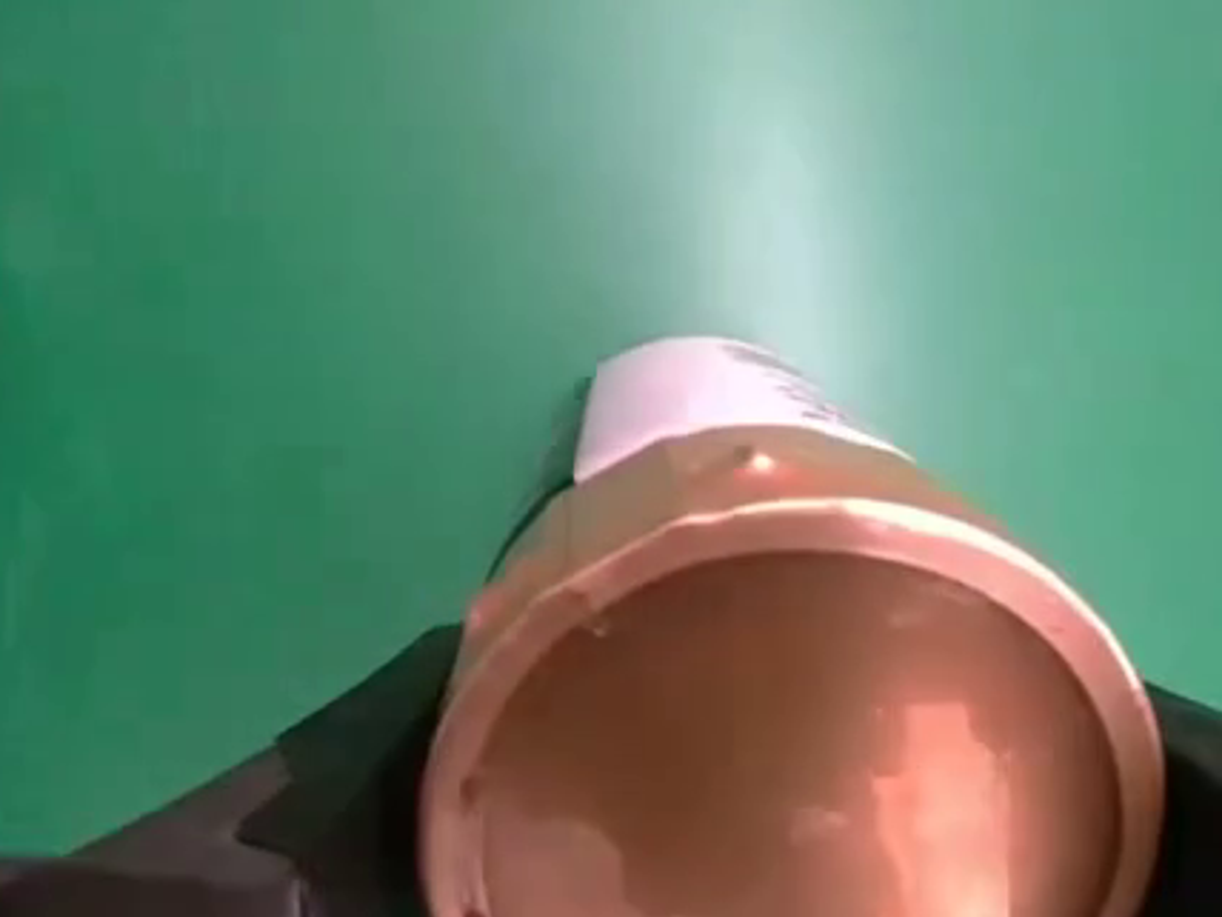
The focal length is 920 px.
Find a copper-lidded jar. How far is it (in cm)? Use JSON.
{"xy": [792, 804], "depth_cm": 7.1}
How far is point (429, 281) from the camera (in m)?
0.225
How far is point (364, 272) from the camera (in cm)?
22.5
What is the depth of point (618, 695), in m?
0.070
